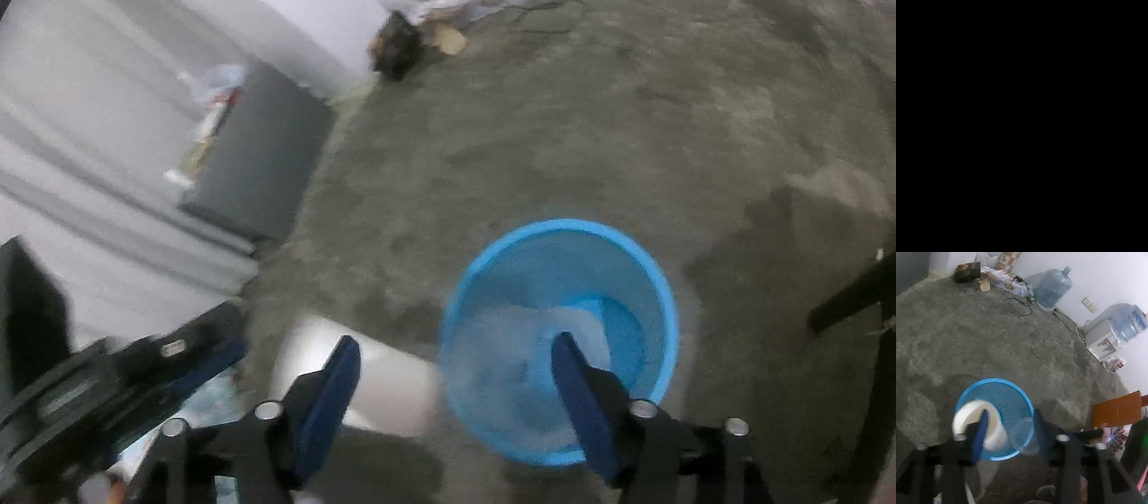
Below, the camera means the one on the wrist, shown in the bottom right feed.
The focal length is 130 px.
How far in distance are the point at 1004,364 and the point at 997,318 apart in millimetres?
318

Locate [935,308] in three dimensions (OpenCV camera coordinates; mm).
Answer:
(-493, -418, 567)

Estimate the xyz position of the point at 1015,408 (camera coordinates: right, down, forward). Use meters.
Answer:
(-0.023, 0.107, 0.458)

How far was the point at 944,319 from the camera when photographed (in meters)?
0.576

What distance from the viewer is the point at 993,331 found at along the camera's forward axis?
0.694 meters

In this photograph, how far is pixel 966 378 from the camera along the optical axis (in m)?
0.536

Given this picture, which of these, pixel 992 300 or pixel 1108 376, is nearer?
pixel 992 300

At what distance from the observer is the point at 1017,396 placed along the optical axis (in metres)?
0.425

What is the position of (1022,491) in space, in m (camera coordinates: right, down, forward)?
(0.021, 0.552, 0.468)

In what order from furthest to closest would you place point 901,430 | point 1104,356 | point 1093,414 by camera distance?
point 1104,356, point 1093,414, point 901,430

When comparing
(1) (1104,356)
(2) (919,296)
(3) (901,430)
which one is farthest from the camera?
(1) (1104,356)

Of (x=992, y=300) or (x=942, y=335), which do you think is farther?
(x=992, y=300)

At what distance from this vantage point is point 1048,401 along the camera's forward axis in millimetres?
708

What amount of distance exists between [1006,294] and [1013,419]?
3.018 ft

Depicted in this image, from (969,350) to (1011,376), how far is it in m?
0.246

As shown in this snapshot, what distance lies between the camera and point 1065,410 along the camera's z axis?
751 mm

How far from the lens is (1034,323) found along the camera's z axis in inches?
35.13

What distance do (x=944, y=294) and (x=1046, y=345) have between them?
78.2 cm

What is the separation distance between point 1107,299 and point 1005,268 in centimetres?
95.7

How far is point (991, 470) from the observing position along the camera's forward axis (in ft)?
1.478

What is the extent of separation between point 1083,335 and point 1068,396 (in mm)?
814

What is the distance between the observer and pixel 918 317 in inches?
19.68

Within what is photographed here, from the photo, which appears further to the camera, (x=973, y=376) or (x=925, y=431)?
(x=973, y=376)
